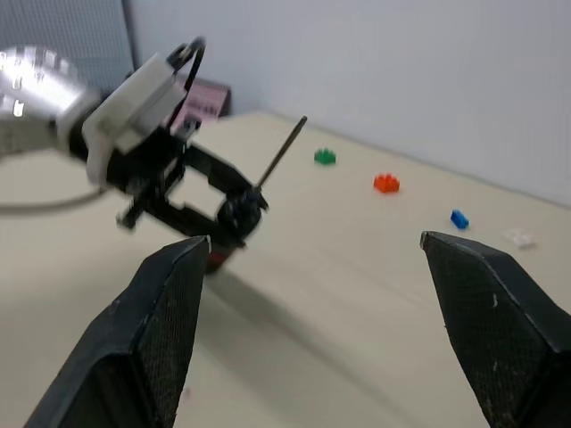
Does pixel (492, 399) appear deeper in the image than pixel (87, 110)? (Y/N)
N.
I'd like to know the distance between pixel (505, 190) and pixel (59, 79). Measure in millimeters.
650 mm.
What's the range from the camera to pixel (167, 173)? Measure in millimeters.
232 mm.
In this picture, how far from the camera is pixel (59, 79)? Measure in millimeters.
234 mm.
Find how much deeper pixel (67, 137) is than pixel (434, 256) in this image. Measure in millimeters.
134 mm.
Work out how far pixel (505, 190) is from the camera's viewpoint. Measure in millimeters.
600 mm.
